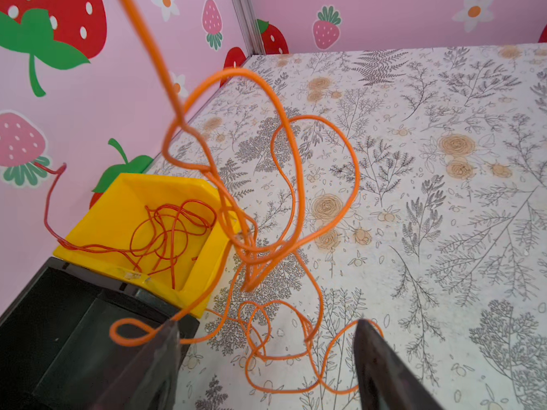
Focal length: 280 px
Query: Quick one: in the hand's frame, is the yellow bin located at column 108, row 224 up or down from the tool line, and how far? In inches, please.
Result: down 4.9 in
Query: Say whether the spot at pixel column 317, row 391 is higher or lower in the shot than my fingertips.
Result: lower
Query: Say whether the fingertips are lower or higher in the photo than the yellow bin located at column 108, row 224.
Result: lower
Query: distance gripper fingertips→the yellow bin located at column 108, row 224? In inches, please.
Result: 13.1 in
